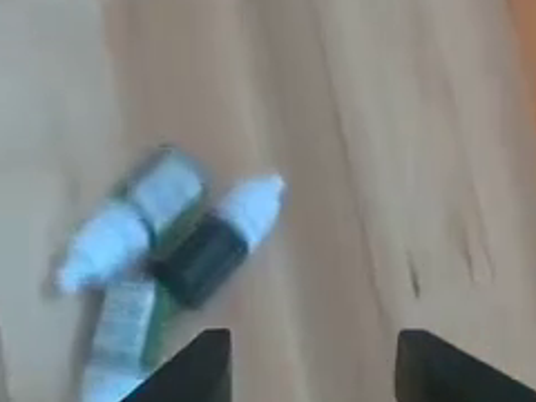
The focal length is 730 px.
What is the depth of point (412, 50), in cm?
27.2
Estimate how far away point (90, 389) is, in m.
0.184
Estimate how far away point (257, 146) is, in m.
0.234
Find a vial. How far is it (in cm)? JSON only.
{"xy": [195, 269], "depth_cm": 19.8}
